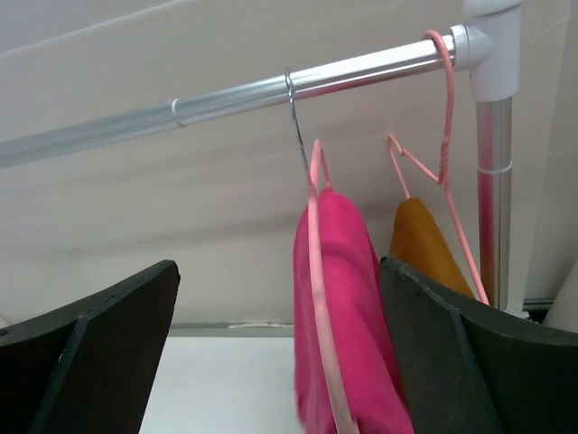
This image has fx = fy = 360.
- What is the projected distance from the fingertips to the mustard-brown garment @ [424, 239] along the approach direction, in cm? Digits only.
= 13.8
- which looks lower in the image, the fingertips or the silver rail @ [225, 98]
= The fingertips
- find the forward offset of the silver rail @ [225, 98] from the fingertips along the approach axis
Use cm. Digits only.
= 13.9
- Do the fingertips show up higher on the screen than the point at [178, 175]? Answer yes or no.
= No
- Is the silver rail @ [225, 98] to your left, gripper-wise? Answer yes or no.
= Yes
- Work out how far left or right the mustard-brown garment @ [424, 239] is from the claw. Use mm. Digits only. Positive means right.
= 143
